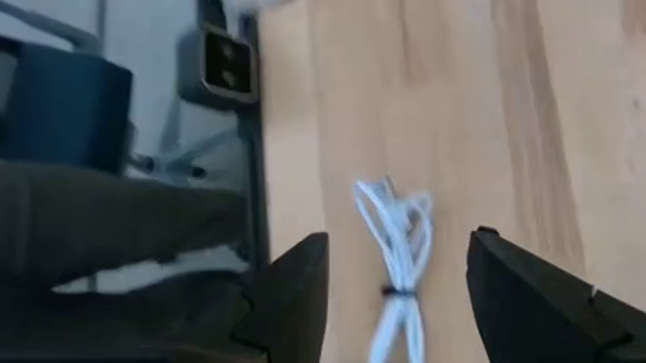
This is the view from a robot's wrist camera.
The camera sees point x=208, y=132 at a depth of 63.2 in.
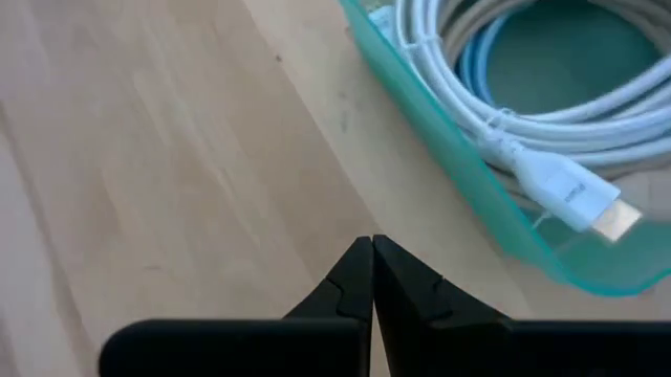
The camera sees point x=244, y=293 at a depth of 7.8 in.
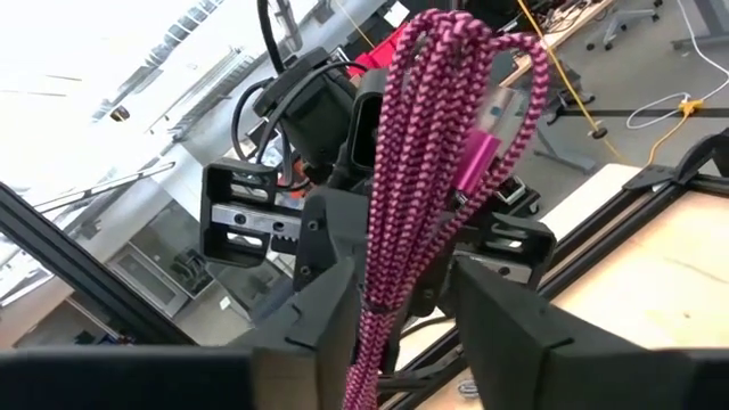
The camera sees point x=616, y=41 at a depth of 135.9 in.
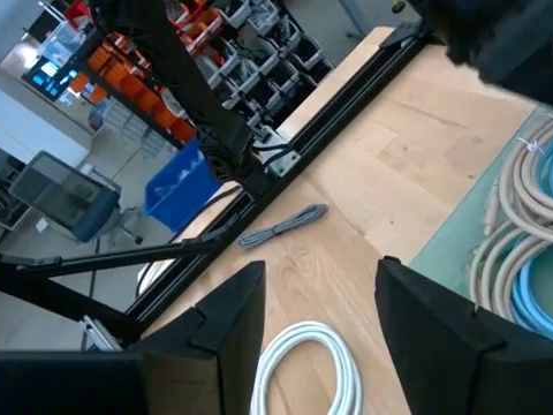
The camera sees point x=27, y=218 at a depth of 202.7 in.
